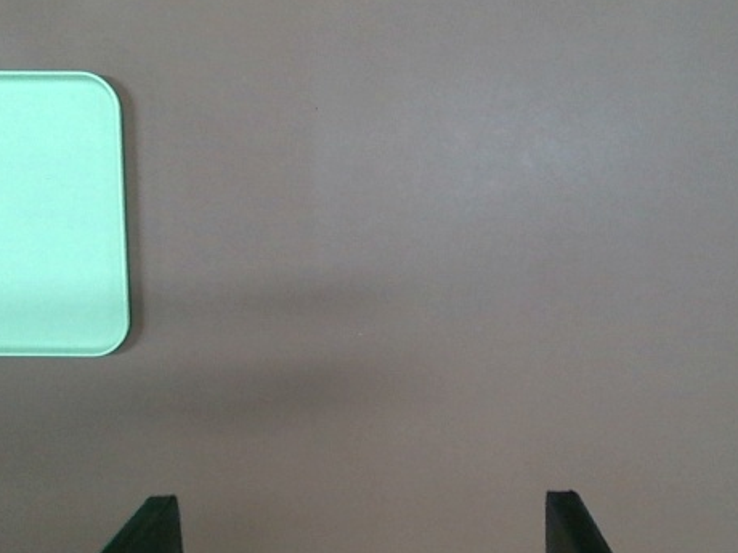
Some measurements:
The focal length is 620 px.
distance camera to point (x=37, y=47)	58.7 centimetres
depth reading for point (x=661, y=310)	57.8 centimetres
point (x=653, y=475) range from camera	59.7 centimetres
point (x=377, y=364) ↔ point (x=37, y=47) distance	43.3 centimetres
